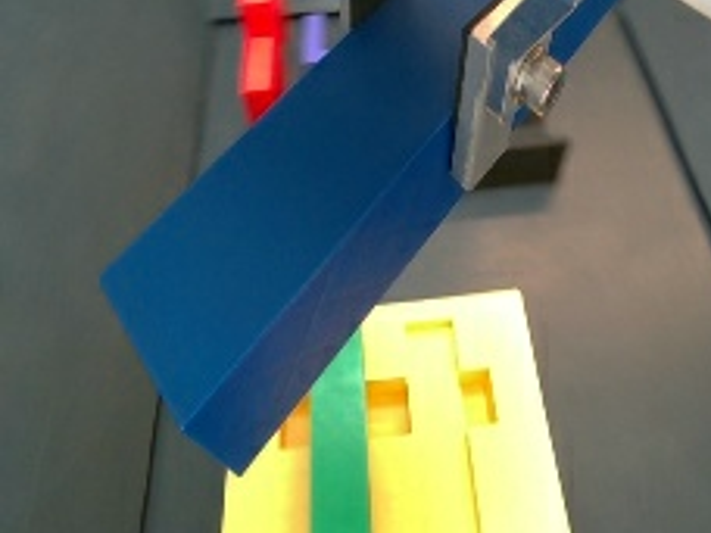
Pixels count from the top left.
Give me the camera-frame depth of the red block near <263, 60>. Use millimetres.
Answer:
510 millimeters.
